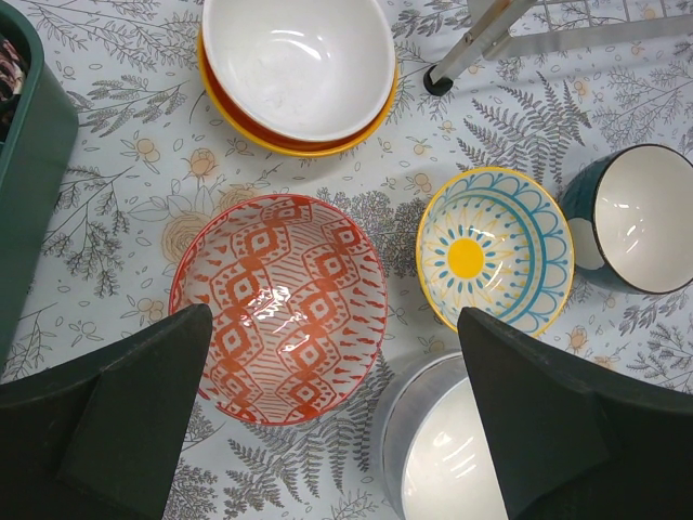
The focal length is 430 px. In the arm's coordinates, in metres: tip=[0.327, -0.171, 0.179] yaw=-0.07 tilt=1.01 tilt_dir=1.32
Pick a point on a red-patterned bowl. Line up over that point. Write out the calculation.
Red-patterned bowl: at (285, 270)
Going straight down, the gripper lands at: (285, 312)
Error right in the picture ≈ -0.001 m
Error up in the picture ≈ 0.026 m
Picture right, in the arm's axes = (cos(yaw), sin(yaw)) = (cos(-0.07), sin(-0.07)) = (0.998, -0.070)
Picture up, in the arm's axes = (-sin(yaw), cos(yaw)) = (0.070, 0.998)
Move = error right × picture right + error up × picture up = -0.001 × (0.998, -0.070) + 0.026 × (0.070, 0.998) = (0.001, 0.026) m
Target = tip + move = (0.327, -0.171) + (0.001, 0.026) = (0.328, -0.145) m
Distance to move = √(0.001² + 0.026²) = 0.026 m
Lined up before moving (within 0.02 m)? 0.026 ≥ 0.02, so no
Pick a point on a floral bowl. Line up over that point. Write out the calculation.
Floral bowl: at (494, 244)
Going straight down, the gripper lands at: (285, 312)
Error right in the picture ≈ 0.167 m
Error up in the picture ≈ 0.053 m
Picture right, in the arm's axes = (cos(yaw), sin(yaw)) = (cos(-0.07), sin(-0.07)) = (0.998, -0.070)
Picture up, in the arm's axes = (-sin(yaw), cos(yaw)) = (0.070, 0.998)
Move = error right × picture right + error up × picture up = 0.167 × (0.998, -0.070) + 0.053 × (0.070, 0.998) = (0.170, 0.041) m
Target = tip + move = (0.327, -0.171) + (0.170, 0.041) = (0.497, -0.130) m
Distance to move = √(0.170² + 0.041²) = 0.175 m
Lined up before moving (within 0.02 m)? 0.175 ≥ 0.02, so no
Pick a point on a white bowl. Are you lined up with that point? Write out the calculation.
White bowl: at (306, 65)
Going straight down, the gripper lands at: (285, 312)
Error right in the picture ≈ 0.013 m
Error up in the picture ≈ 0.169 m
Picture right, in the arm's axes = (cos(yaw), sin(yaw)) = (cos(-0.07), sin(-0.07)) = (0.998, -0.070)
Picture up, in the arm's axes = (-sin(yaw), cos(yaw)) = (0.070, 0.998)
Move = error right × picture right + error up × picture up = 0.013 × (0.998, -0.070) + 0.169 × (0.070, 0.998) = (0.025, 0.168) m
Target = tip + move = (0.327, -0.171) + (0.025, 0.168) = (0.352, -0.003) m
Distance to move = √(0.025² + 0.168²) = 0.170 m
Lined up (within 0.02 m)? 0.170 ≥ 0.02, so no
